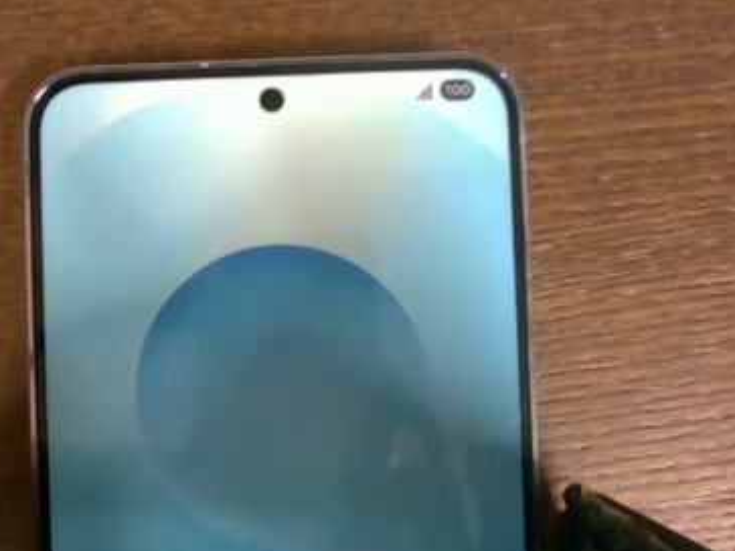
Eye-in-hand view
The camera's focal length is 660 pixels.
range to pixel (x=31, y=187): 8.9 cm
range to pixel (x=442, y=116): 9.7 cm
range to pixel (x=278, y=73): 9.5 cm
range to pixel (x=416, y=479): 9.5 cm
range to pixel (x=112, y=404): 8.8 cm
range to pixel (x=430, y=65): 9.9 cm
